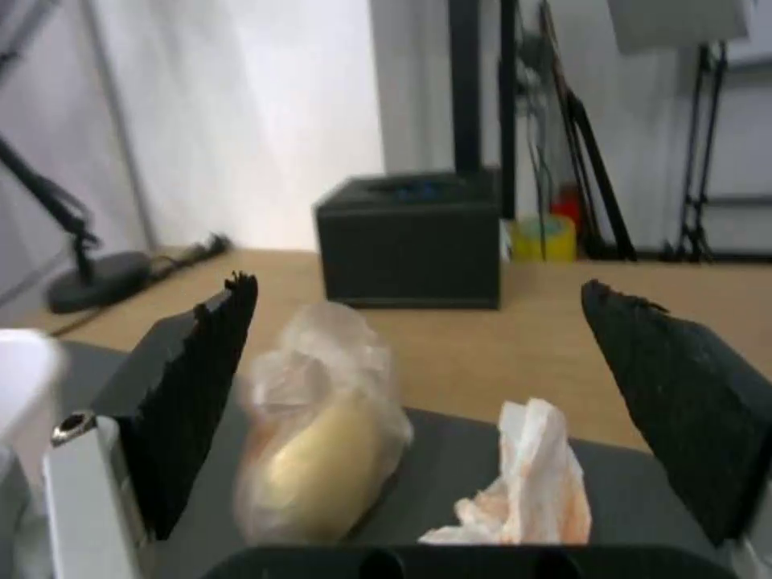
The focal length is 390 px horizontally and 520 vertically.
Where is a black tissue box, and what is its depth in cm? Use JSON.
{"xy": [405, 240], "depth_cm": 39.4}
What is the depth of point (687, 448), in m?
0.081
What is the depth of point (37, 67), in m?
0.759
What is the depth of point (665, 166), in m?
2.279
